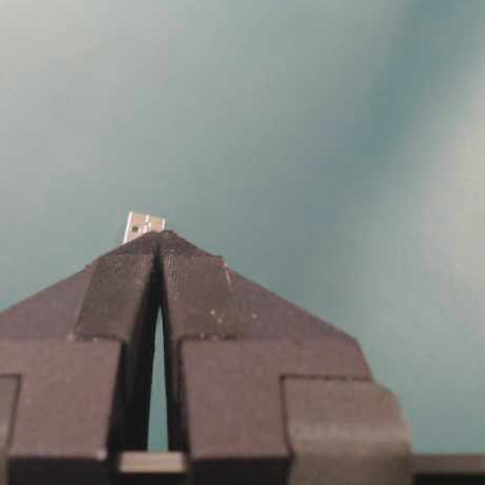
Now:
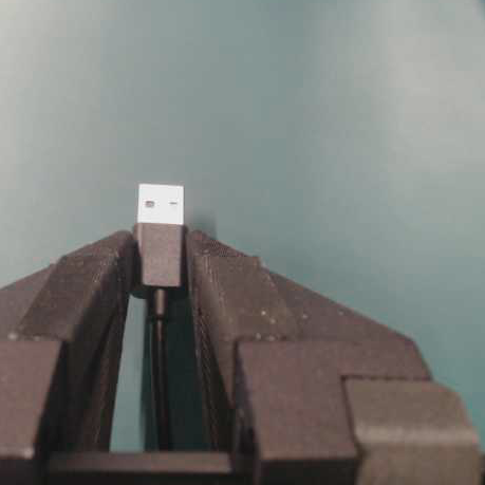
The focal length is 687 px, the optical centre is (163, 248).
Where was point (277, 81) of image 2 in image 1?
[411, 241]
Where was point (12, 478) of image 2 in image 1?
on the gripper
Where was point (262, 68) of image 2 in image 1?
[403, 223]
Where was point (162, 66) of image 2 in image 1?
[320, 183]
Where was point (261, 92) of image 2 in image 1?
[395, 244]
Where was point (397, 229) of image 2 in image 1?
[469, 412]
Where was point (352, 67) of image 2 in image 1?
[477, 256]
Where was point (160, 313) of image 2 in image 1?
hidden
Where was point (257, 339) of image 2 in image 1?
on the gripper
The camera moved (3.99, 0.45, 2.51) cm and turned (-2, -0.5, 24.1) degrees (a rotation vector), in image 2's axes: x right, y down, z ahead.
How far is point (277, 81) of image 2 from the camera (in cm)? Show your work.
In image 1: (411, 241)
Lens distortion: small
Without the rotation = (411, 241) rotated by (2, 0.5, -24.1) degrees = (389, 115)
Disparity in x = 389 − 277 = 112 px
Pixels from centre = 389 − 163 = 226 px
Depth = (focal length × move right − pixels from centre × move ahead) ÷ disparity = (687 × 3.99 − 226 × 2.51) ÷ 112 = (2741.13 − 567.26) ÷ 112 = 2173.87 ÷ 112 = 19.4 cm
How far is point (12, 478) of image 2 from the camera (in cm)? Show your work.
In image 1: it moves with the camera, so can't triangulate
Depth by eye ≈ 6.8 cm
